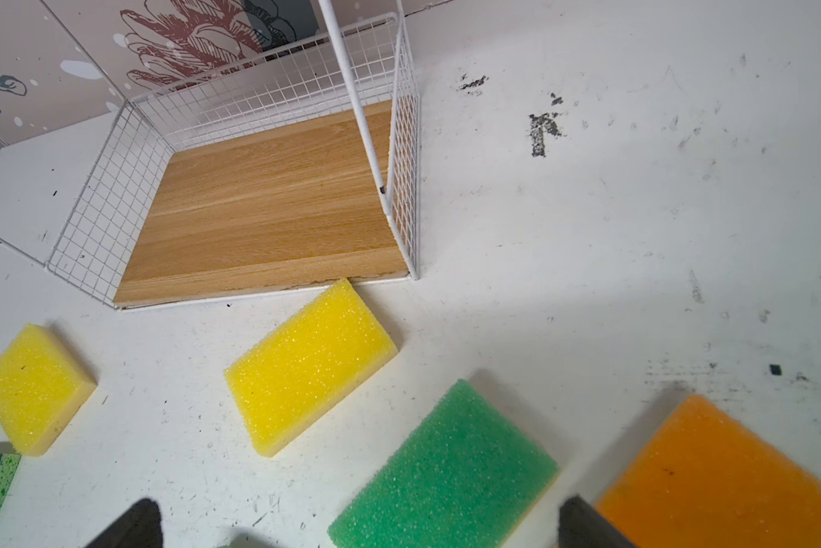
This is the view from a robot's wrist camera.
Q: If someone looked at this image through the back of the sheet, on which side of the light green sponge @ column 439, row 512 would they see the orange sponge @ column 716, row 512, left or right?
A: left
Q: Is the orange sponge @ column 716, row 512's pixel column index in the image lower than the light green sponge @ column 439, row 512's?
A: no
